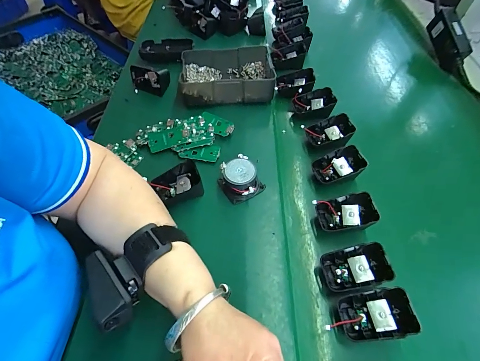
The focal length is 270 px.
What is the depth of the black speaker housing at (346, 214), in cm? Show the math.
Opposite edges: (315, 219), (376, 208)
Physical span ≈ 7.9 cm
Apparent span = sqrt((376 - 315)^2 + (219 - 208)^2) = 62 px
Distance = focal length * physical span / apparent span = 270 * 7.9 / 62 = 34.4 cm
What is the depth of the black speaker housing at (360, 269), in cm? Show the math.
Opposite edges: (318, 279), (388, 261)
Physical span ≈ 8.1 cm
Apparent span = sqrt((388 - 318)^2 + (279 - 261)^2) = 72 px
Distance = focal length * physical span / apparent span = 270 * 8.1 / 72 = 30.4 cm
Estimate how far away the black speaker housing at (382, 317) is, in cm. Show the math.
Opposite edges: (337, 327), (413, 310)
Physical span ≈ 7.9 cm
Apparent span = sqrt((413 - 337)^2 + (327 - 310)^2) = 78 px
Distance = focal length * physical span / apparent span = 270 * 7.9 / 78 = 27.3 cm
